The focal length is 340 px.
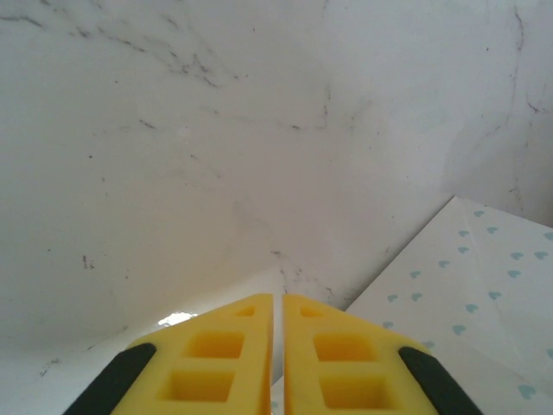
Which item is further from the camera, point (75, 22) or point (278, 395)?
point (278, 395)

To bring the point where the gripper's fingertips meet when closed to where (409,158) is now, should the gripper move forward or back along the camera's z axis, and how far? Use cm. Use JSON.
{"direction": "forward", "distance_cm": 2.7}

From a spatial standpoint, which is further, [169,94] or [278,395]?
[278,395]

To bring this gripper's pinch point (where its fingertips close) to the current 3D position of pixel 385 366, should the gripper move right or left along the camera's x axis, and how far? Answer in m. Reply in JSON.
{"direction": "right", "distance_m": 0.018}

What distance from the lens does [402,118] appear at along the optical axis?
0.11 meters

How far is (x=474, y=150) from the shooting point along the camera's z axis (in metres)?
0.14

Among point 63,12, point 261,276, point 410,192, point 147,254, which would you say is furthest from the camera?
point 410,192

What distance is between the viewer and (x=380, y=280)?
12.7 cm

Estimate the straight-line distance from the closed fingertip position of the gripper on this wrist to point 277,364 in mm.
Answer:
36

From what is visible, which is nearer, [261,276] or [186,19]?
[186,19]

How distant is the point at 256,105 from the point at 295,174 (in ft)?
0.08

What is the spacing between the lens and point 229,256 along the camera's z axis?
0.10m

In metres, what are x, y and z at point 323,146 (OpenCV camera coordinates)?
(0.015, -0.018, 0.101)

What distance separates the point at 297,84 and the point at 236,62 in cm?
1.8

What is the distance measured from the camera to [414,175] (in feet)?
0.41

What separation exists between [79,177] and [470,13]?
0.13 metres

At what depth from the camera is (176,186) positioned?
8.2cm

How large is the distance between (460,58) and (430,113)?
2.2cm

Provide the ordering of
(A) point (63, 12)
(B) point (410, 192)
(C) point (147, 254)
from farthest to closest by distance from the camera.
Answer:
(B) point (410, 192) → (C) point (147, 254) → (A) point (63, 12)

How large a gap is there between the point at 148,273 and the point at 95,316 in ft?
0.05

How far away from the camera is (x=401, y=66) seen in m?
0.11

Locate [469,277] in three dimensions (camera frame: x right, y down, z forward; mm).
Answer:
(64, 23, 110)

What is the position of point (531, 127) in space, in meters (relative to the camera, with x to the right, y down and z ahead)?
(0.123, -0.038, 0.159)

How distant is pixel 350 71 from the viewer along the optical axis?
97mm

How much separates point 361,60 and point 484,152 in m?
0.08

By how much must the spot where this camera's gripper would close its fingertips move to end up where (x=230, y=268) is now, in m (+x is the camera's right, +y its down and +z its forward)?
(-0.014, -0.012, 0.002)

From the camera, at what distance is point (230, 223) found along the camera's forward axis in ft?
0.30
